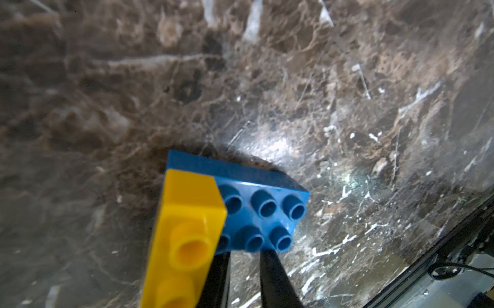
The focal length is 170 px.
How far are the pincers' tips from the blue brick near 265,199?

1.7 inches.

